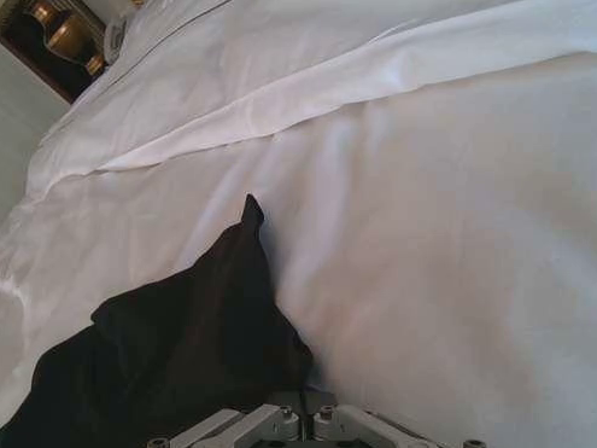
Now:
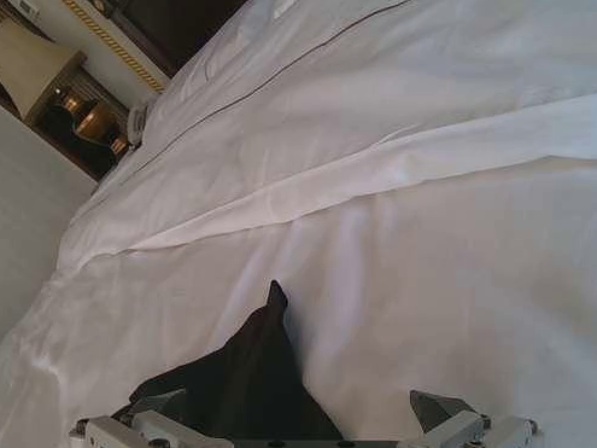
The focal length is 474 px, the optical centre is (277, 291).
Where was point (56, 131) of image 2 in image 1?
[25, 43]
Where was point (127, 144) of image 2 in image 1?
[103, 64]
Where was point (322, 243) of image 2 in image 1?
[305, 156]
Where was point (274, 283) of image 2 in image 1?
[249, 197]
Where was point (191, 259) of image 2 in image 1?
[163, 176]
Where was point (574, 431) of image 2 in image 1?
[567, 351]
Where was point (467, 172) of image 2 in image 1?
[471, 74]
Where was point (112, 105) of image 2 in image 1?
[88, 19]
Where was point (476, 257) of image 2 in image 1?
[474, 168]
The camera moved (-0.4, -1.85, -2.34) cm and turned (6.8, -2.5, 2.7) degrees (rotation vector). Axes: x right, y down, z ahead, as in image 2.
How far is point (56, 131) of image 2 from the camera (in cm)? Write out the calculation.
Match in image 1: (25, 43)
Lens distortion: small
Without the rotation = (25, 43) rotated by (-6.8, 2.5, -2.7) degrees = (53, 126)
Shift in y = 126 - 131 = -5 px, too small to triangulate
Depth by eye ~ 324.7 cm
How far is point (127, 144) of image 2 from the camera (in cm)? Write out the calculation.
Match in image 1: (103, 64)
Lens distortion: small
Without the rotation = (103, 64) rotated by (-6.8, 2.5, -2.7) degrees = (125, 140)
Shift in y = 140 - 144 = -4 px, too small to triangulate
Depth by eye ~ 229.9 cm
